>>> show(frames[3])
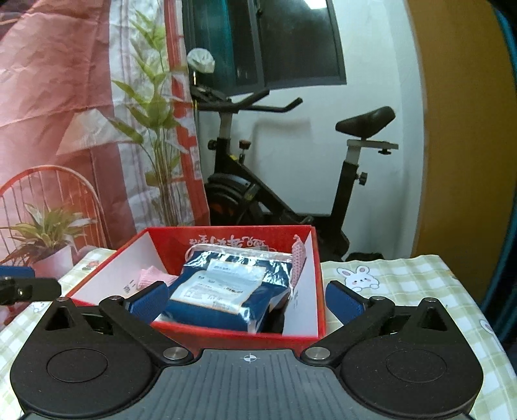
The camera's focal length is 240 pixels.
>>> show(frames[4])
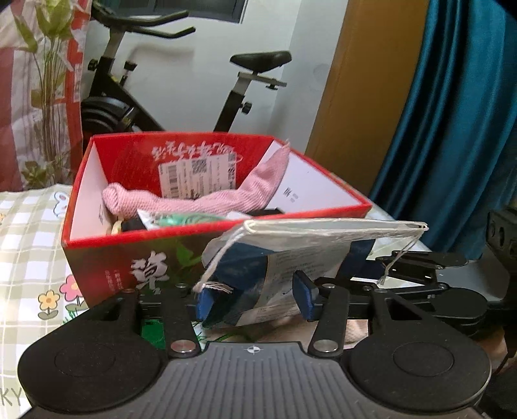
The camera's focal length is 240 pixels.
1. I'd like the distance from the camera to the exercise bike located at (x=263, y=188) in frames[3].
Close to 107.1 cm.
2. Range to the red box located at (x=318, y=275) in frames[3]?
25.2 cm.
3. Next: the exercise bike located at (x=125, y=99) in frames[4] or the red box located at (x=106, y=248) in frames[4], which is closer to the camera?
the red box
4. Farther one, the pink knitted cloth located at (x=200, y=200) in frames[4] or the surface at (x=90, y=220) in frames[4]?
the pink knitted cloth located at (x=200, y=200) in frames[4]
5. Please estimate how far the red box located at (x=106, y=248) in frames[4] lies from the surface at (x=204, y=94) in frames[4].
Somewhere around 117.4 cm.
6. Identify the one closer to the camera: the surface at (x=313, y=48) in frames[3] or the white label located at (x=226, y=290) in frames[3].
It's the white label located at (x=226, y=290) in frames[3].
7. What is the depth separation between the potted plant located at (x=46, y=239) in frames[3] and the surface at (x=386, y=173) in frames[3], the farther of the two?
Close to 51.5 cm.
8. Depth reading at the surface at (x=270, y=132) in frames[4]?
About 124.2 cm from the camera.
